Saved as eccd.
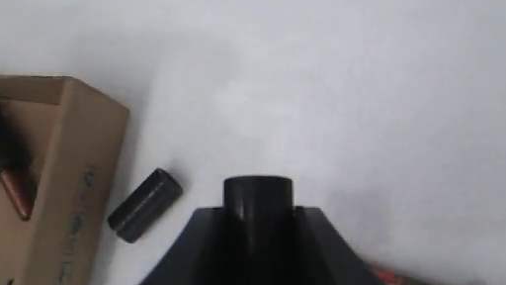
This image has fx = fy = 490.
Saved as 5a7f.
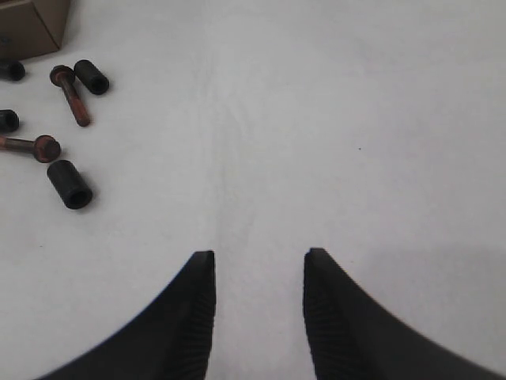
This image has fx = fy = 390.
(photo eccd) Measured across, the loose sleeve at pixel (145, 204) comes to 18 millimetres.
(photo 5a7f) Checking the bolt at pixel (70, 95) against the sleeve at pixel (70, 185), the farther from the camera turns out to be the bolt.
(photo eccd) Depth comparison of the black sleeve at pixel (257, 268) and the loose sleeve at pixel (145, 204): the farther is the loose sleeve.
